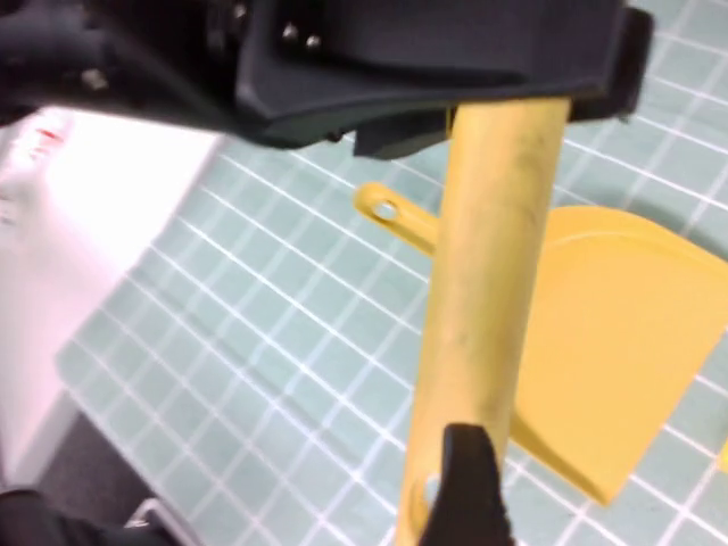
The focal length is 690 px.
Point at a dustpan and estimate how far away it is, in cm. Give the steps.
Location: (628, 319)
Endpoints: (533, 455), (662, 227)
Span in pixels = √((662 - 533)² + (455 - 227)²) = 262 px
Real span ≈ 18.6 cm
Depth = focal length · real span / span in pixels = 690 · 18.6 / 262 = 49.0 cm
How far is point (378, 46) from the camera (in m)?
0.133
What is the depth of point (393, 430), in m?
0.526
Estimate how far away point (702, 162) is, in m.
0.502
